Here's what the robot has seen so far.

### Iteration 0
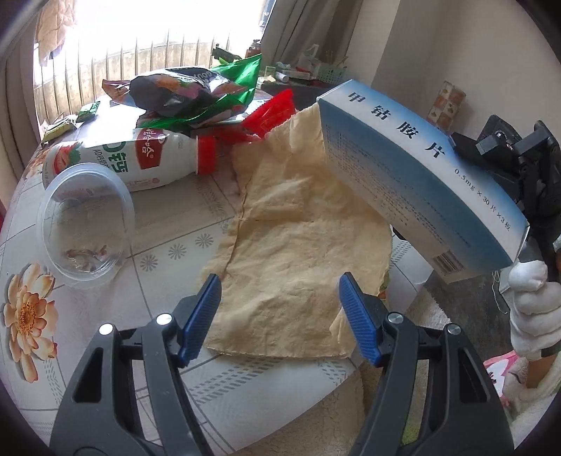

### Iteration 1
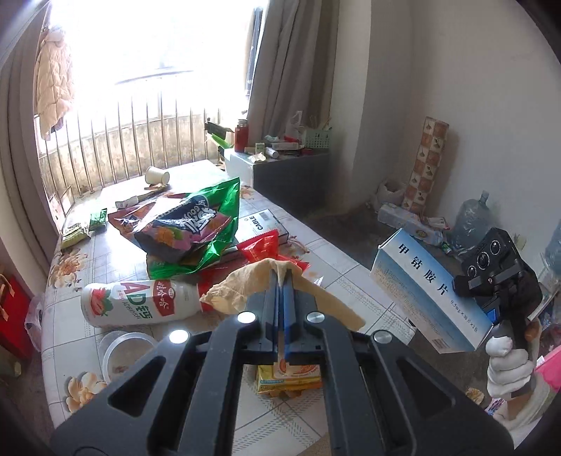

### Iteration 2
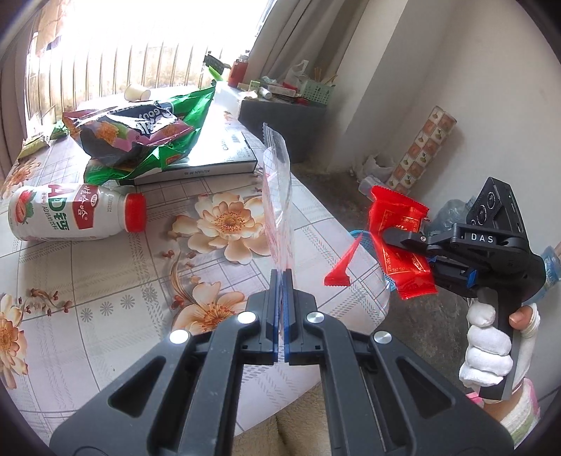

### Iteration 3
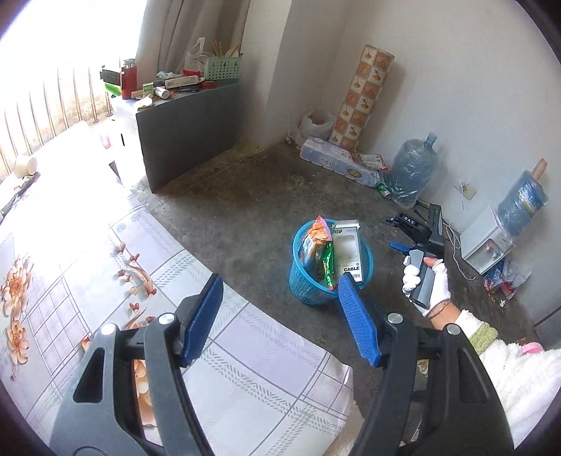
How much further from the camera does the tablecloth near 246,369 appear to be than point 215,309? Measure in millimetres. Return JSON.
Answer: {"answer_mm": 60}
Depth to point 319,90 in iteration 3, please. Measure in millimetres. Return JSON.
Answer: {"answer_mm": 1294}
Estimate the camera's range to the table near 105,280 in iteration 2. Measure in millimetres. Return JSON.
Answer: {"answer_mm": 153}
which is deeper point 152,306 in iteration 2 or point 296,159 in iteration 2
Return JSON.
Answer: {"answer": "point 296,159 in iteration 2"}
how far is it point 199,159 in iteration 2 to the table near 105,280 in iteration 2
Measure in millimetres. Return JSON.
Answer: {"answer_mm": 199}
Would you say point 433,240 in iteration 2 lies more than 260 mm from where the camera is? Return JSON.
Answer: {"answer": false}
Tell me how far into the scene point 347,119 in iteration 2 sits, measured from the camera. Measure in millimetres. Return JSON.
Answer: {"answer_mm": 1158}
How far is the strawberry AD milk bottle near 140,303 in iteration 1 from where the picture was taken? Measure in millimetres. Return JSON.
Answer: {"answer_mm": 207}
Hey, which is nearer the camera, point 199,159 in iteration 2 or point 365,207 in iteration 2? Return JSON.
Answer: {"answer": "point 199,159 in iteration 2"}
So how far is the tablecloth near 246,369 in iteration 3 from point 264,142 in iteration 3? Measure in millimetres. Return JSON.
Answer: {"answer_mm": 1240}
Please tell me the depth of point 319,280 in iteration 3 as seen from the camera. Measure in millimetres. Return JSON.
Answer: {"answer_mm": 570}
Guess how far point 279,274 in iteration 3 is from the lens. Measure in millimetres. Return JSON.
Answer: {"answer_mm": 760}
